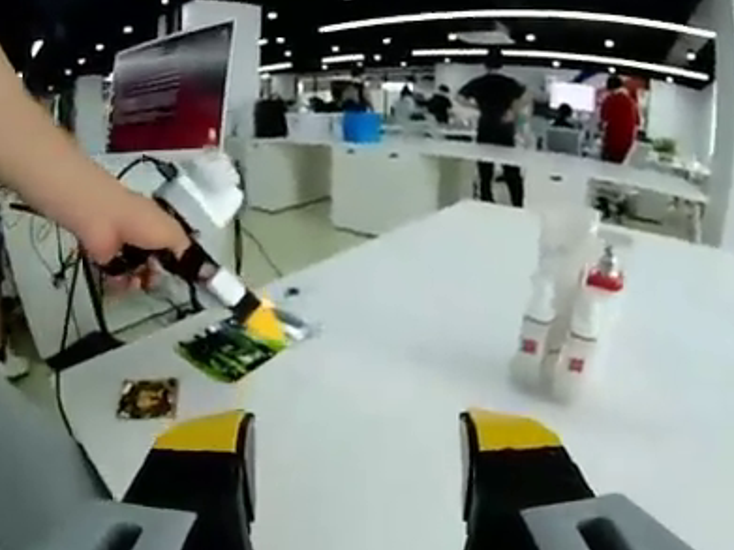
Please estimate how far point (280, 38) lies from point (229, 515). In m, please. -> approx. 5.761 meters
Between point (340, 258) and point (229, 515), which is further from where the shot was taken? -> point (340, 258)
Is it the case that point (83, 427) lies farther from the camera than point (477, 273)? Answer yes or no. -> no
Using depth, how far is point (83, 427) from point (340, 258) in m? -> approx. 0.524 meters
